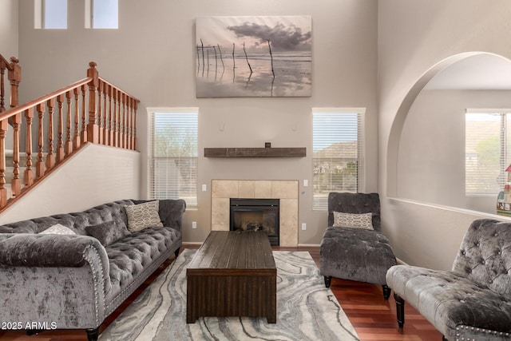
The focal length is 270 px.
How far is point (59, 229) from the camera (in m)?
2.383
